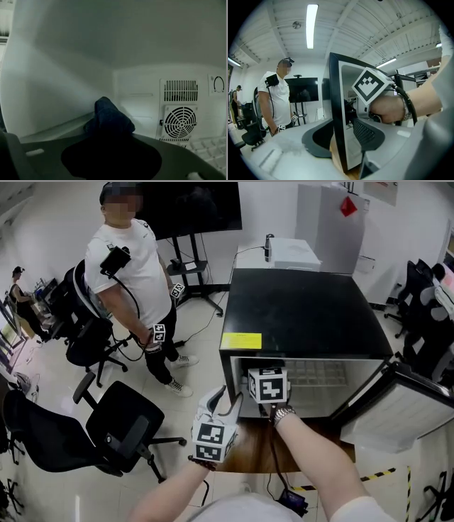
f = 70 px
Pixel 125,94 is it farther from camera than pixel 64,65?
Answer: Yes.
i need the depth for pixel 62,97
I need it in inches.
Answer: 3.0 inches.
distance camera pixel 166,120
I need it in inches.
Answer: 5.2 inches.
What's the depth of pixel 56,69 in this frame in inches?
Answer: 2.7 inches.
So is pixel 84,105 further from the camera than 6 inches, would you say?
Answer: No.
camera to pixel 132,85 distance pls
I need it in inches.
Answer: 6.8 inches.
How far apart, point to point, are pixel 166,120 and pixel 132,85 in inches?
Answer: 4.7 inches.
